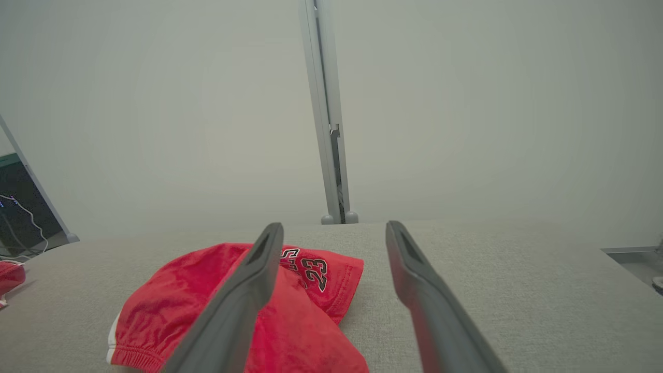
[request] Estimate, in the real 3D scene, the distance from pixel (253, 201) to pixel (423, 166).
[reply] About 51.0 centimetres
[request] I'd like to know the distance between pixel (224, 142) and pixel (492, 74).
[reply] About 70.5 centimetres
[request] So how far away from us is pixel (282, 131) in this picture?
[reply] About 69.1 centimetres
[request] Let me know the depth of pixel (253, 201).
[reply] About 78.7 centimetres
